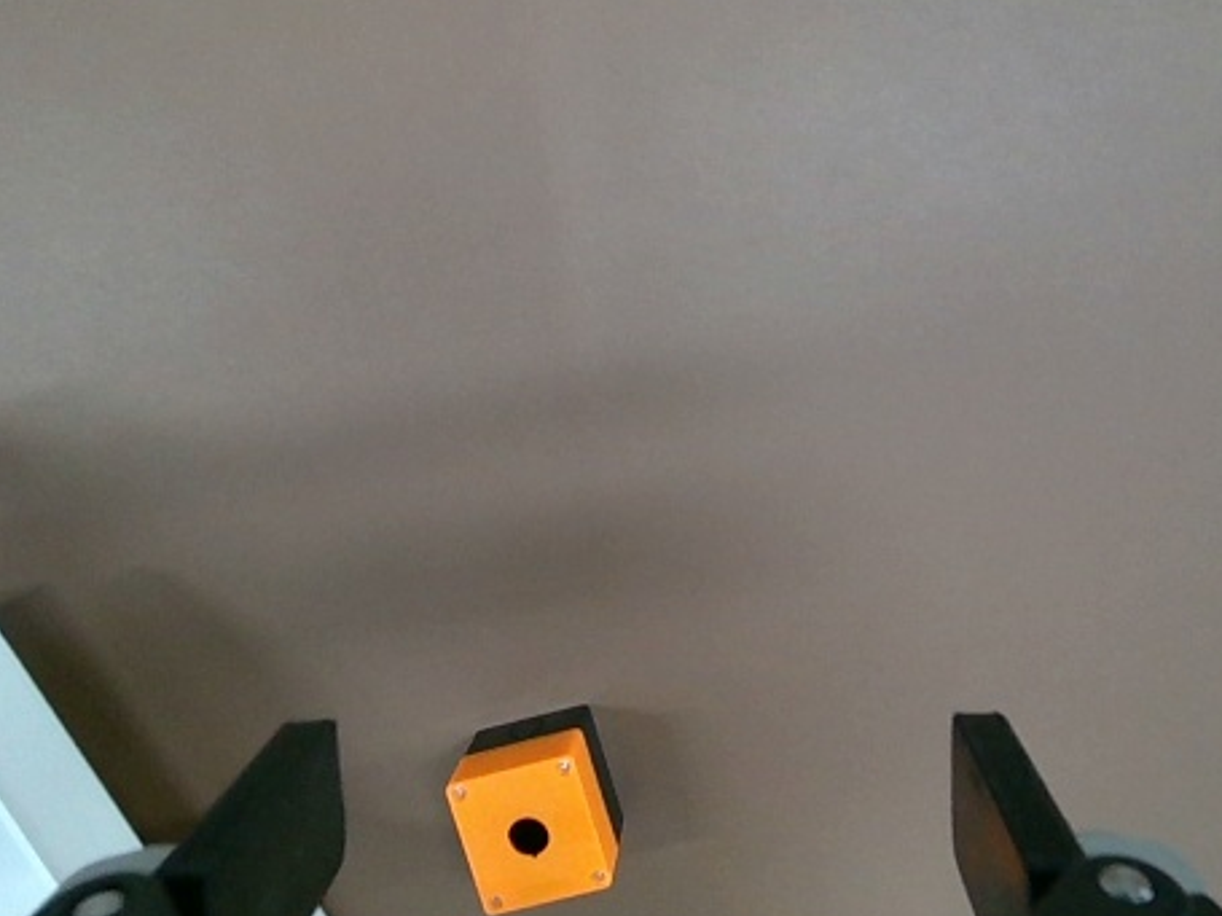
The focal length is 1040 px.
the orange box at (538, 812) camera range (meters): 0.553
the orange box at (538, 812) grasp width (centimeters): 8.7
